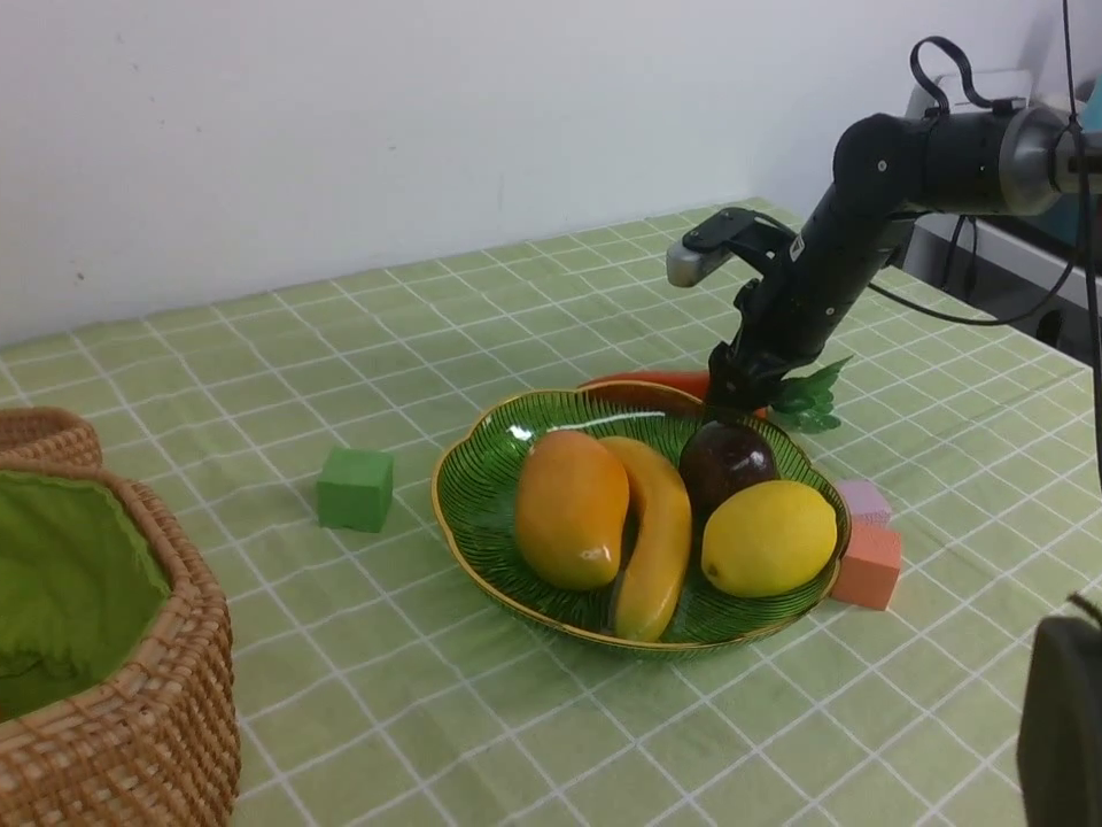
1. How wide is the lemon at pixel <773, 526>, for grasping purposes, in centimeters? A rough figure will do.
8
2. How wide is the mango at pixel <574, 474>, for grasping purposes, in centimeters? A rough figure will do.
6
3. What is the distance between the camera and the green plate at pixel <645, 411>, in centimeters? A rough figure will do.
71
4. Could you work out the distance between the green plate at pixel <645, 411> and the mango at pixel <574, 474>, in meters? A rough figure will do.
0.13
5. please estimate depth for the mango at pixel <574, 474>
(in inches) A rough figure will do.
23
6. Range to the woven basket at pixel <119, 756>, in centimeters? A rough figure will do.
34
